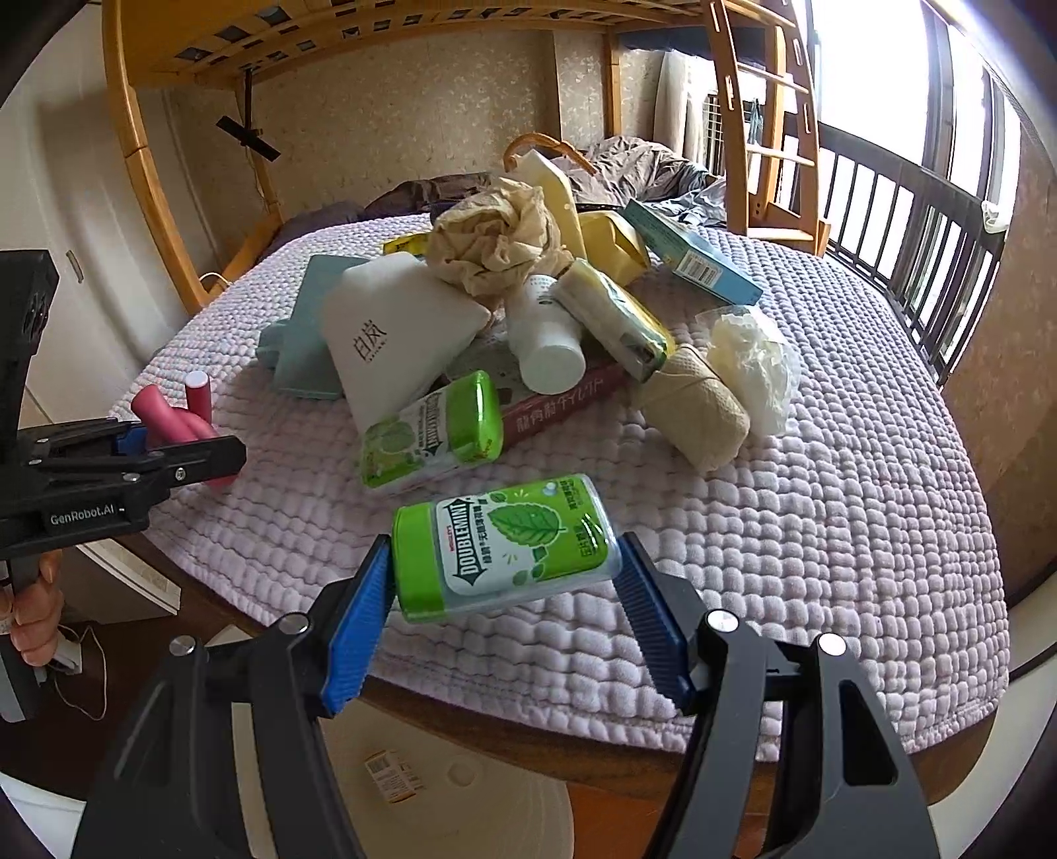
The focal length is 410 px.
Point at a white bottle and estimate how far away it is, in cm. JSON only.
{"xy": [546, 337], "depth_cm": 16.0}
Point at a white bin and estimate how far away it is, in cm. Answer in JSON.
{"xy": [463, 793], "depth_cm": 35.8}
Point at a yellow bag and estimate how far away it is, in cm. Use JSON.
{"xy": [615, 245], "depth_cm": 22.6}
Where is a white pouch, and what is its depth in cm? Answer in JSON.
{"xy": [390, 344], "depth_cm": 18.1}
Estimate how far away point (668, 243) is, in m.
0.226
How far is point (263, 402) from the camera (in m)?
0.242
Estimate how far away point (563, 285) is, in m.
0.167
